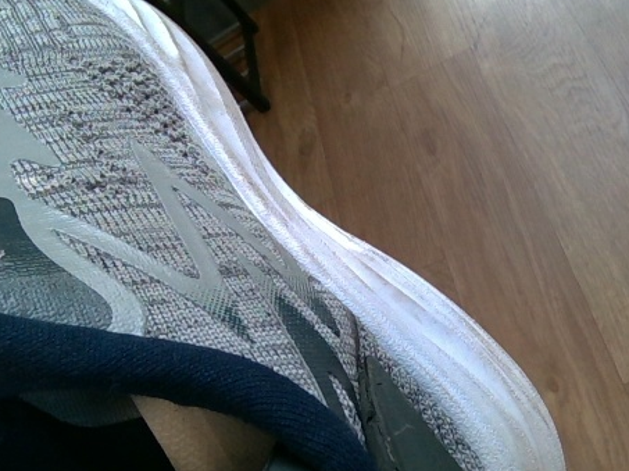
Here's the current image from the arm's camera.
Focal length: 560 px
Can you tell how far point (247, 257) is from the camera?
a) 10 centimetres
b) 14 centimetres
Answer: a
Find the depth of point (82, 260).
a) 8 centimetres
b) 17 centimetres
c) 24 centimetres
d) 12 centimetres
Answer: a
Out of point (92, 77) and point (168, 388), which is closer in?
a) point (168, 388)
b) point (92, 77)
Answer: a
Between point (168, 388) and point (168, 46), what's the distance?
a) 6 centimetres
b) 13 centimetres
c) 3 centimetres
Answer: b
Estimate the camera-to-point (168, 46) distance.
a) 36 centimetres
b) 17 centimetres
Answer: b
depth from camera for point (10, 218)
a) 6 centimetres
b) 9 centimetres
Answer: b
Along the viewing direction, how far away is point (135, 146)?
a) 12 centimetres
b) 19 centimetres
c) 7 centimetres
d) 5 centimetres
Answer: a
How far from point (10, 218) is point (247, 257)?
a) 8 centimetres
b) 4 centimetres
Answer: b
